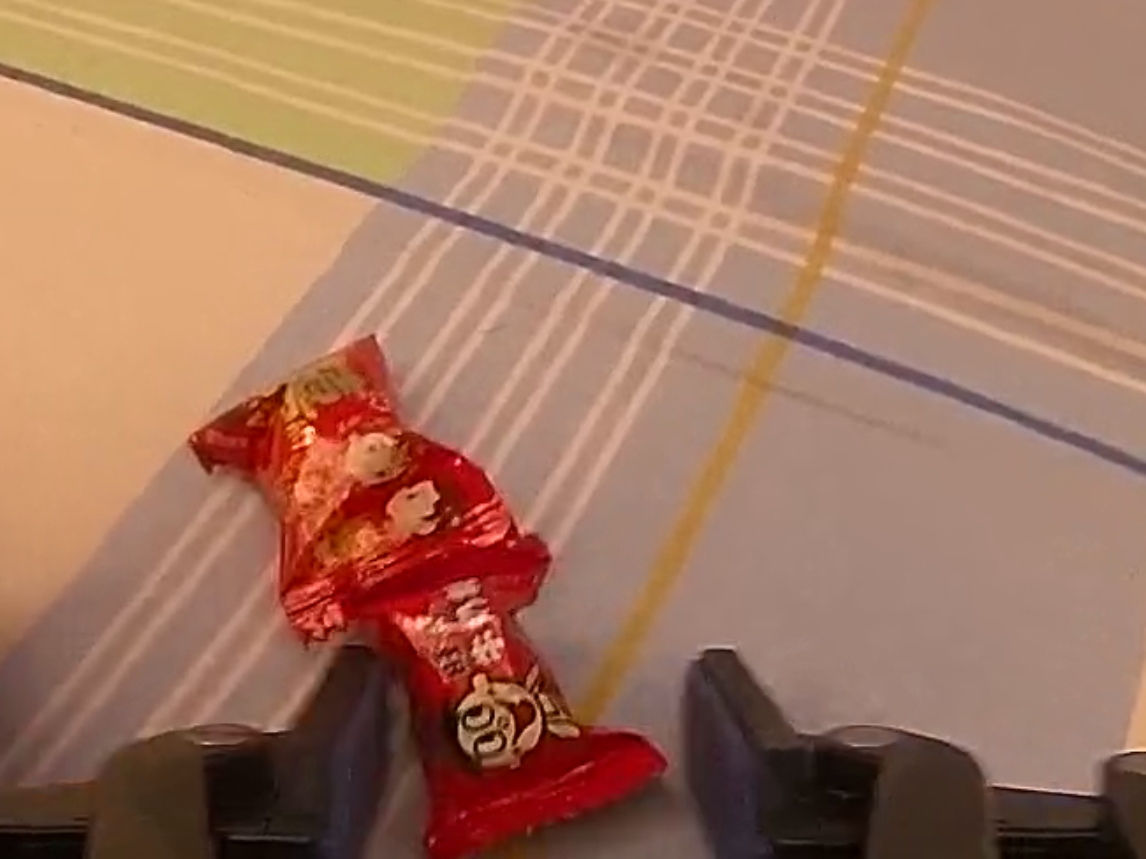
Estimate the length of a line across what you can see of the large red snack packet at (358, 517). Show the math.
Actual span ≈ 2.9 cm
Edge pixels: (278, 563), (463, 457)
Span in pixels = √((463 - 278)² + (563 - 457)²) = 213 px
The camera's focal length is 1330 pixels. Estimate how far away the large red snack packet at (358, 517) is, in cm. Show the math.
Depth = focal length × actual span / span in pixels = 1330 × 2.9 / 213 = 18.1 cm
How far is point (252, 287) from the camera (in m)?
0.222
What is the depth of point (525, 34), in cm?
26.8
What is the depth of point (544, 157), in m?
0.244
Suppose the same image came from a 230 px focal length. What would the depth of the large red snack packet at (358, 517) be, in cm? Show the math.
Depth = focal length × actual span / span in pixels = 230 × 2.9 / 213 = 3.1 cm
